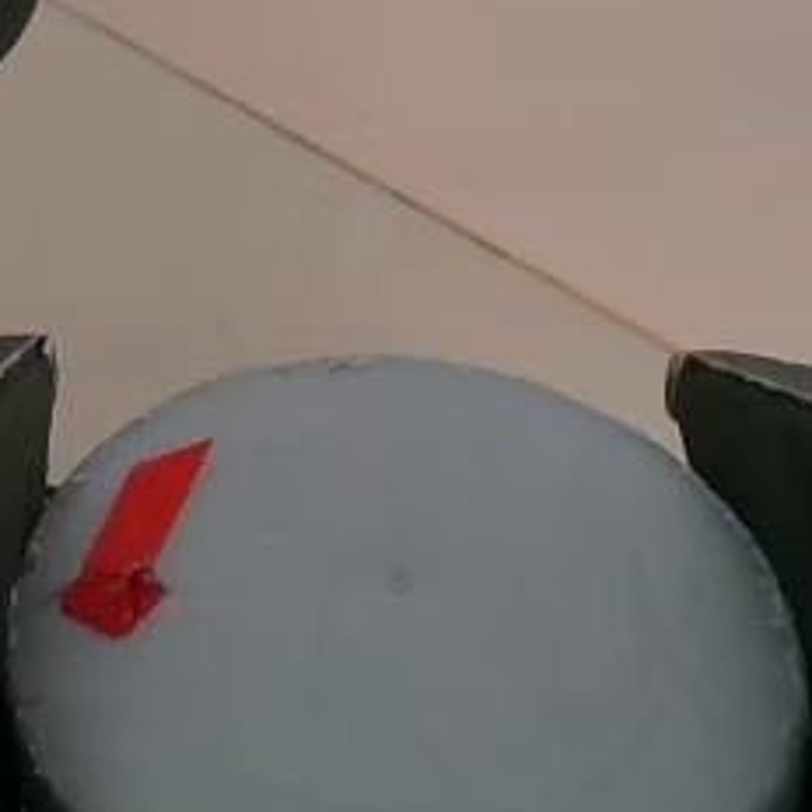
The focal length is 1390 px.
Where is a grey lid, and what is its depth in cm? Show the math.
Location: (456, 698)
Endpoints: (12, 658), (796, 658)
Span in the image = 796 - 12 = 784 px
True span ≈ 4.4 cm
Depth = focal length * true span / span in the image = 1390 * 4.4 / 784 = 7.8 cm
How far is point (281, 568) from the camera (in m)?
0.081
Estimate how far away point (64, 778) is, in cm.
7.2
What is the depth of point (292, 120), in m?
0.492
